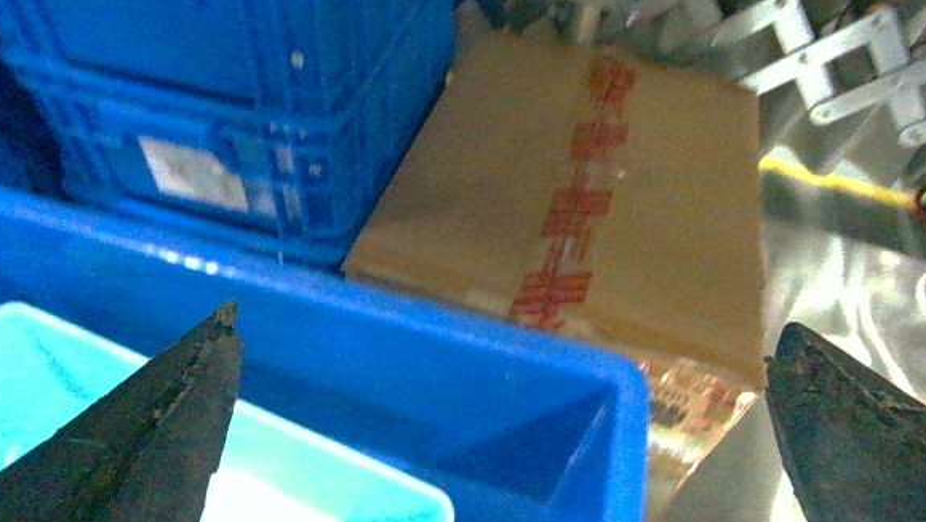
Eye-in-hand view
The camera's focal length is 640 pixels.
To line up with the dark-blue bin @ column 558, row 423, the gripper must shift right.
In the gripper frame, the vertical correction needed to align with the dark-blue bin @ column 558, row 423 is 23.0 centimetres down.
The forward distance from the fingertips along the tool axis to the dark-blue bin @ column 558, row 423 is 17.4 centimetres.
